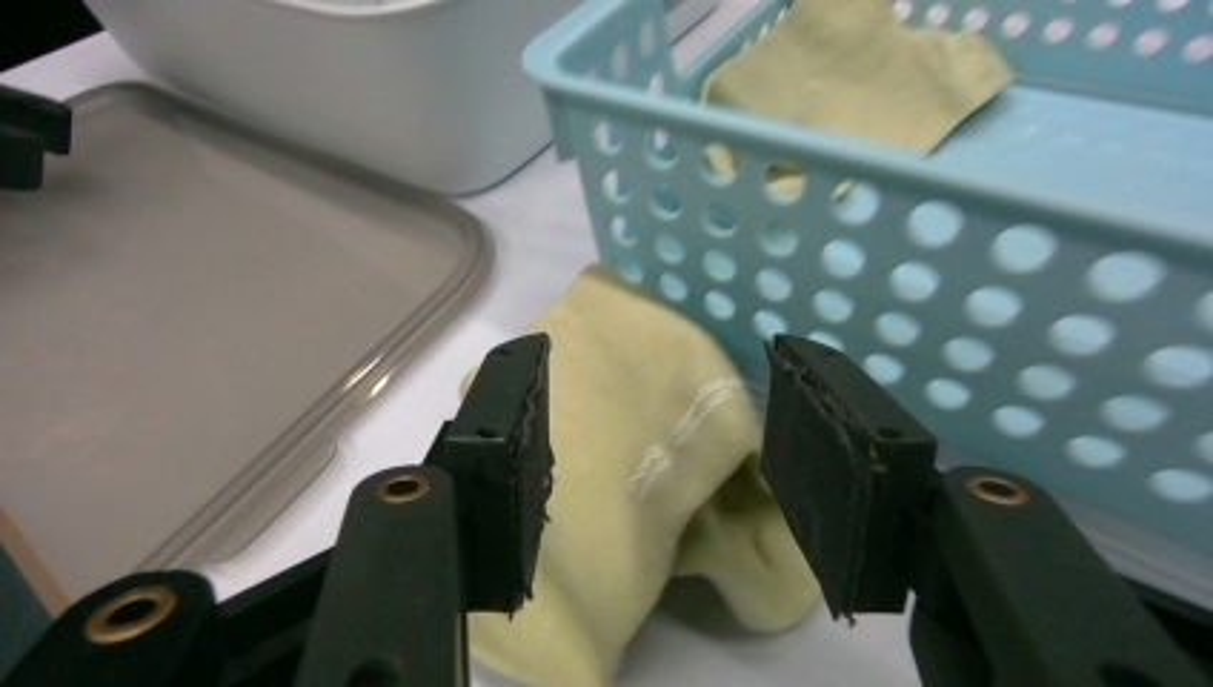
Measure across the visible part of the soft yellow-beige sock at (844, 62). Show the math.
Physical span ≈ 8.9 cm
Edges: (756, 41), (987, 98)
Span in pixels = √((987 - 756)² + (98 - 41)²) = 238 px
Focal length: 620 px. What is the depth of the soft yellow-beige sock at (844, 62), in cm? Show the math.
Distance from the camera = focal length · physical span / span in pixels = 620 · 8.9 / 238 = 23.2 cm
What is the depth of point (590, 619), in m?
0.128
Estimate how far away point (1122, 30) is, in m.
0.231
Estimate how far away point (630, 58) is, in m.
0.176
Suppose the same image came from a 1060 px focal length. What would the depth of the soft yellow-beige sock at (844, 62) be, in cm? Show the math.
Distance from the camera = focal length · physical span / span in pixels = 1060 · 8.9 / 238 = 39.6 cm
